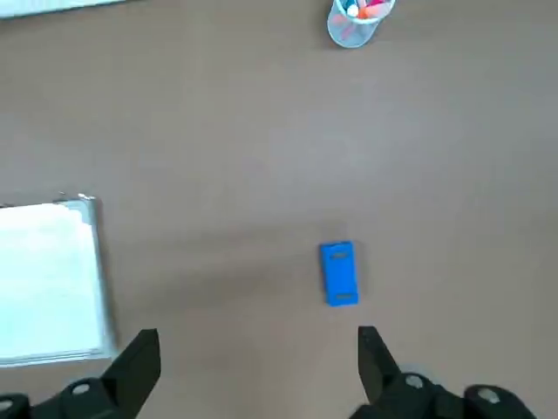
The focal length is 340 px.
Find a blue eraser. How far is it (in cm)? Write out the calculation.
Location: (337, 255)
Edge pixels: (336, 243), (342, 304)
Span in the image = √((342 − 336)² + (304 − 243)²) = 61 px
True span ≈ 10.9 cm
Distance = focal length × true span / span in the image = 340 × 10.9 / 61 = 60.8 cm
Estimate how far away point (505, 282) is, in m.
0.609
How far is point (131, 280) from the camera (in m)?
0.625
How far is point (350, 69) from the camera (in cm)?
58.9
